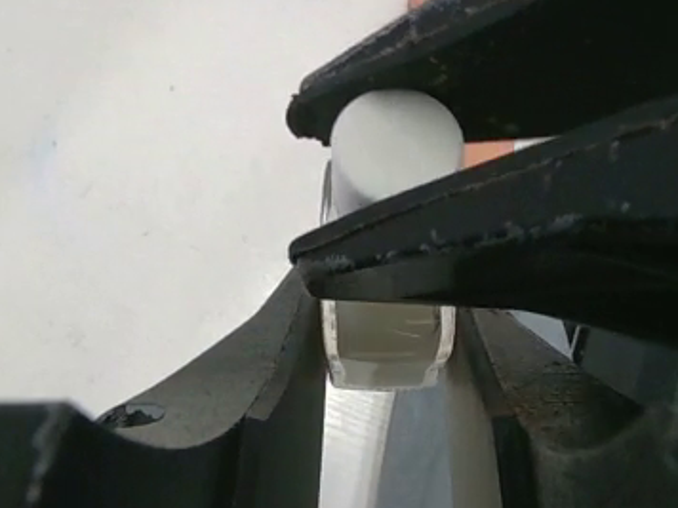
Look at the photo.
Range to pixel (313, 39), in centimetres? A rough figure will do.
50 cm.
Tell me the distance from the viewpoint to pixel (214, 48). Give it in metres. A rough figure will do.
0.48 m.
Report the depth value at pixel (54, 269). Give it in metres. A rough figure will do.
0.42 m.
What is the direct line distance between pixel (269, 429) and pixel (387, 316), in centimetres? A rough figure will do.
4 cm.
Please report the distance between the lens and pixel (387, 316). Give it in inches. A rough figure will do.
5 in.
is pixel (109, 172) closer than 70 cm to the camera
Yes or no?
Yes.
